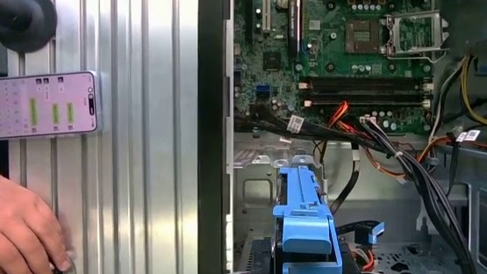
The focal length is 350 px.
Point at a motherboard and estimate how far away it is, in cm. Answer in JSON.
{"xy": [322, 3], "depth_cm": 42.5}
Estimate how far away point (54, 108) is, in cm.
43.1
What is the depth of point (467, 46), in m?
0.361
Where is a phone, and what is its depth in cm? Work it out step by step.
Pixel: (39, 104)
Edge pixels: (46, 75), (51, 135)
Size in the image = √((51 − 46)² + (135 − 75)²) = 60 px
Actual size ≈ 7.6 cm
Distance from the camera = focal length × actual size ÷ size in the image = 350 × 7.6 ÷ 60 = 44.3 cm
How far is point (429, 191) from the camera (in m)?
0.334
